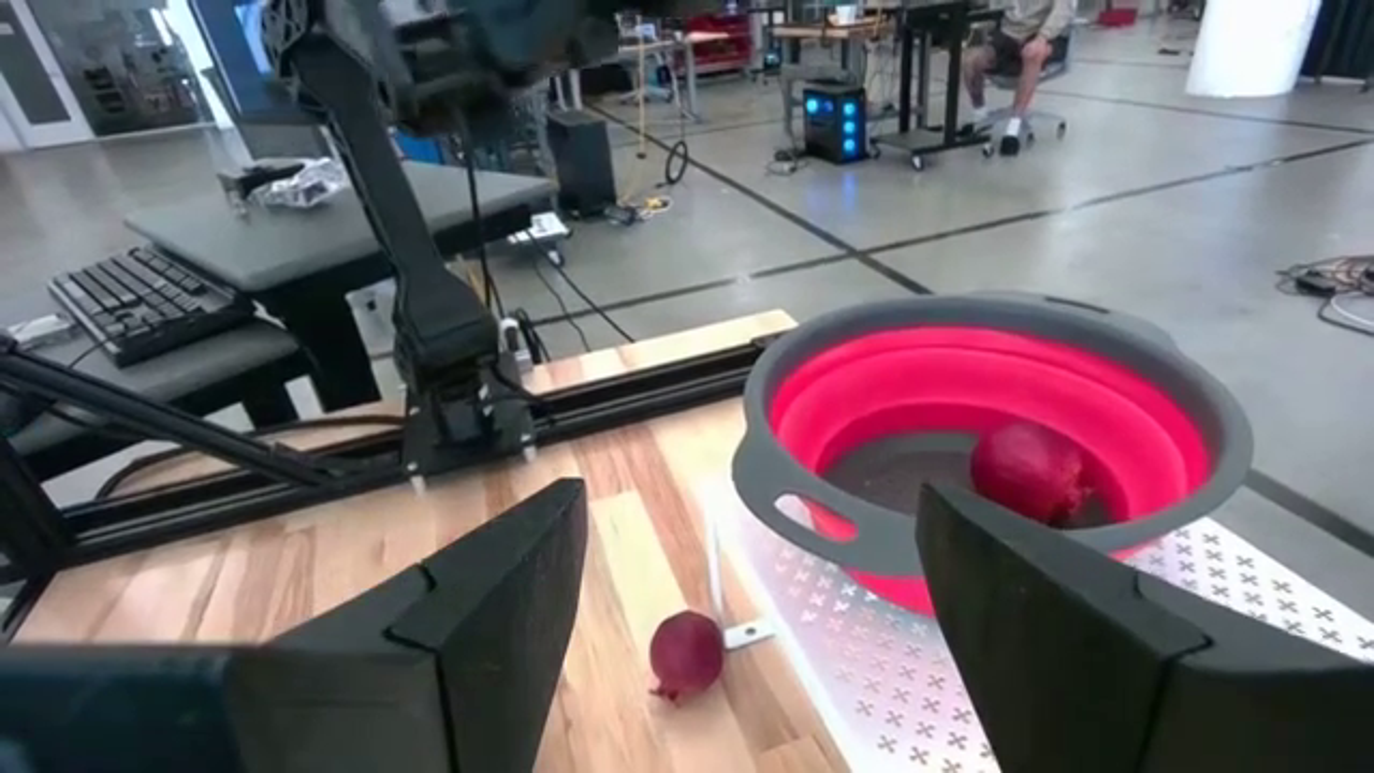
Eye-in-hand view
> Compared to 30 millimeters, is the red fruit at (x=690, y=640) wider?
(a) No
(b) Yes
b
